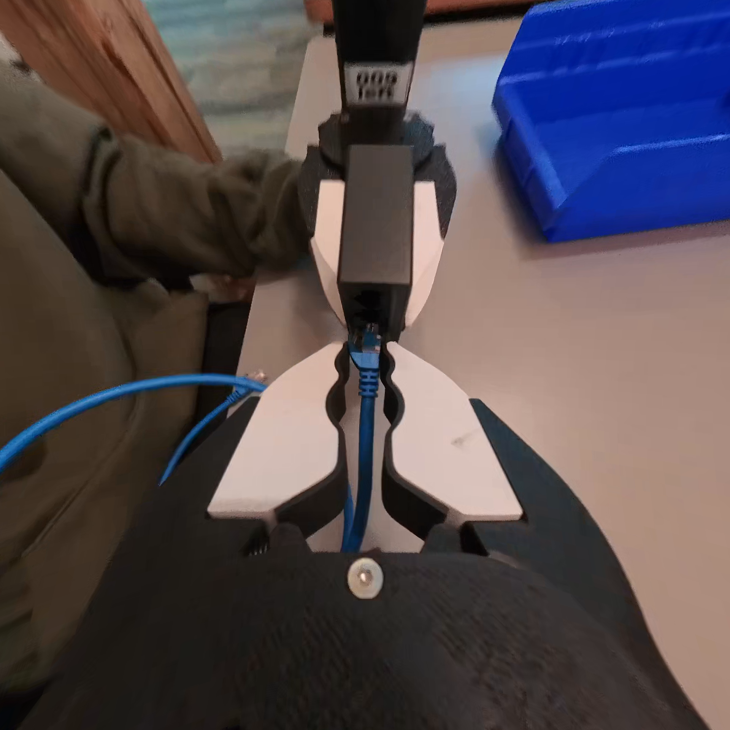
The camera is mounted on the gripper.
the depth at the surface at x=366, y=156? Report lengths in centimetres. about 10.5 cm
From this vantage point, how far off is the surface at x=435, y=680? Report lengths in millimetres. about 40 mm
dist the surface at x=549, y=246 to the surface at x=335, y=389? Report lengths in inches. about 12.6 in
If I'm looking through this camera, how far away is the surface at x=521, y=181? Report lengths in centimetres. about 31.9 cm
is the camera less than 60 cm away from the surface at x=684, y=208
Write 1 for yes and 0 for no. 1
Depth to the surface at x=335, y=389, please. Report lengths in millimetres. about 99 mm
